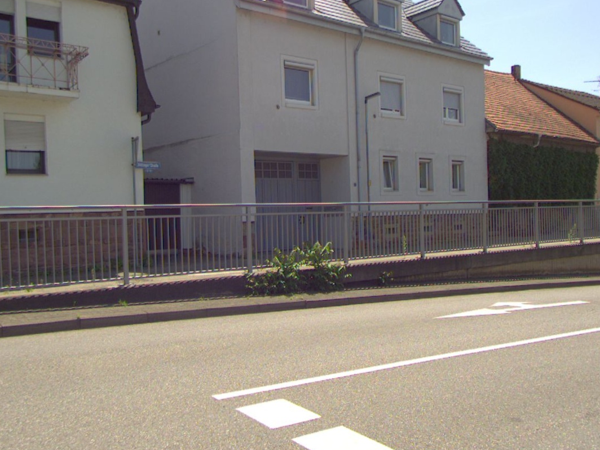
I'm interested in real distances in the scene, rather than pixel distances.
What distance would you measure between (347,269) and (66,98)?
8.10 m

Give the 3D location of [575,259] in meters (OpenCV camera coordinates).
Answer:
(8.45, 1.04, 18.18)

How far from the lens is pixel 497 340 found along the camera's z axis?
24.2ft

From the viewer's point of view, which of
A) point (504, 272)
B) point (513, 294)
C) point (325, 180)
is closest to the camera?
point (513, 294)

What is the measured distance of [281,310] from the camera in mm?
9198

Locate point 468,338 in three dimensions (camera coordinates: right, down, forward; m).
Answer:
(2.17, 1.41, 7.48)

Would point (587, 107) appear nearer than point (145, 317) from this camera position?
No

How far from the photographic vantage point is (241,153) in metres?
17.3

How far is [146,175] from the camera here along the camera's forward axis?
17784mm

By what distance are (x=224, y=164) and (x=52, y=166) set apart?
5687 millimetres

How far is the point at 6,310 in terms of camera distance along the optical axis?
735cm

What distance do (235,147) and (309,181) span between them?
4.85 metres

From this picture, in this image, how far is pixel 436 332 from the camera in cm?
769

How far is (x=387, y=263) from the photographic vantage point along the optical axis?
41.8 ft

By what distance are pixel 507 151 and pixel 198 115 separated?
15.6 meters

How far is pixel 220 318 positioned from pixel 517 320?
464cm

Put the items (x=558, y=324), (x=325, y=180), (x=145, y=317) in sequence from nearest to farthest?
(x=145, y=317)
(x=558, y=324)
(x=325, y=180)

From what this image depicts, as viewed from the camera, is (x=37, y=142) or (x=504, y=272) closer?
(x=37, y=142)

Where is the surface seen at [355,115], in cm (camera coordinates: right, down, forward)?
(197, -383, 2063)

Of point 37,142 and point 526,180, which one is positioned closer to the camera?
point 37,142

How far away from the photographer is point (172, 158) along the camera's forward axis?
64.4 feet

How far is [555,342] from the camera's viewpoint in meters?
7.49

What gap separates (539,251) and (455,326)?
965 centimetres
